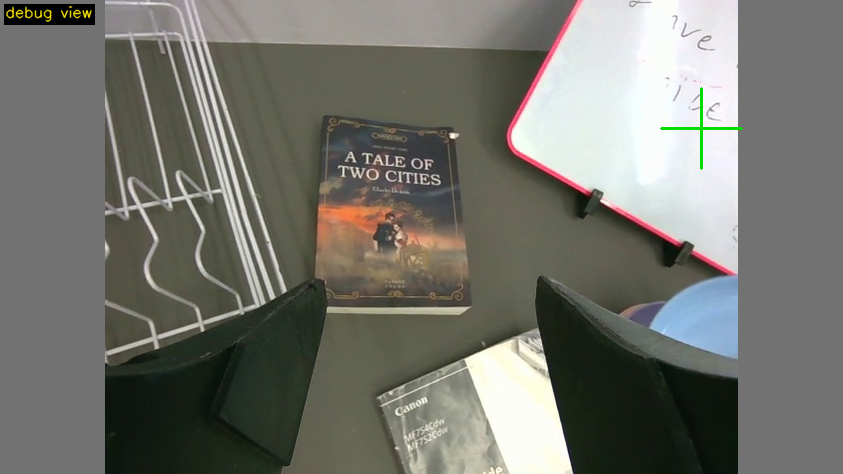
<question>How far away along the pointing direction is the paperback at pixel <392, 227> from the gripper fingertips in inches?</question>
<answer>6.7in.</answer>
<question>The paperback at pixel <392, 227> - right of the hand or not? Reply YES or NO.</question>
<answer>NO.</answer>
